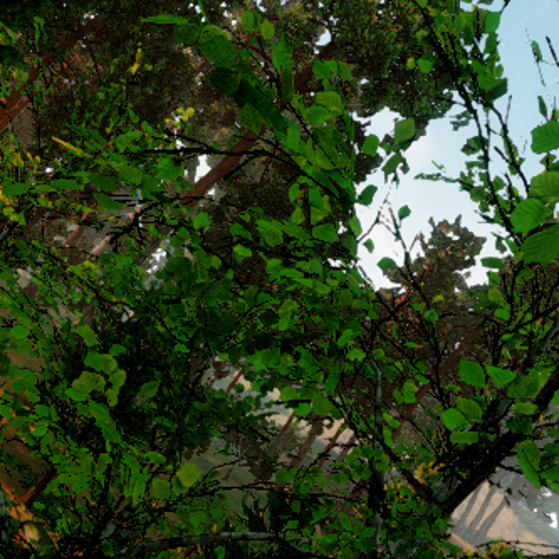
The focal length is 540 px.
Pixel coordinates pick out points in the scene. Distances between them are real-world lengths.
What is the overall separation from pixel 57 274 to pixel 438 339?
5001 centimetres

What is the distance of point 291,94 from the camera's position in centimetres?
417

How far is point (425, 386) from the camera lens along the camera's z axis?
6033 centimetres

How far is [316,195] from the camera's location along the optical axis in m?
5.44

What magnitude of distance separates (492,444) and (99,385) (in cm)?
585

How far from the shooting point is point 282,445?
67490 mm

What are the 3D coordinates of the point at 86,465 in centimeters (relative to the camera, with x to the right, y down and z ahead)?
(-122, 117, 316)

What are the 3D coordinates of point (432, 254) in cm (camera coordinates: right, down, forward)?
(1604, -241, 6101)

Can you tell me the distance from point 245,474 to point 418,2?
190ft

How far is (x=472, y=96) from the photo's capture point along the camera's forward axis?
804 cm

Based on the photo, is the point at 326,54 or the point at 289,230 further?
the point at 326,54

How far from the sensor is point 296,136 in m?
4.40

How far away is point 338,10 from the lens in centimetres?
3891

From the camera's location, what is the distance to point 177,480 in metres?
2.67

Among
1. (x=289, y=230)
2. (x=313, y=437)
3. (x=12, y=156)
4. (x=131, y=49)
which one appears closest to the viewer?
(x=289, y=230)

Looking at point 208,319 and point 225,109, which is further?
point 225,109

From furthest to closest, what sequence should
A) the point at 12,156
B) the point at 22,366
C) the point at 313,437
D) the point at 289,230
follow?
the point at 313,437 → the point at 22,366 → the point at 12,156 → the point at 289,230

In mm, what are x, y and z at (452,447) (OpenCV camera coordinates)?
(2126, 2145, 6926)

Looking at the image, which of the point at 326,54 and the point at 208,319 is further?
the point at 326,54

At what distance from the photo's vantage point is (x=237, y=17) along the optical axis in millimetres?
57757

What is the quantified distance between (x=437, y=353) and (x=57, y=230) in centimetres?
6449

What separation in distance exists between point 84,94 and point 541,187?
1555 inches

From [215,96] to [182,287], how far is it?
5612cm
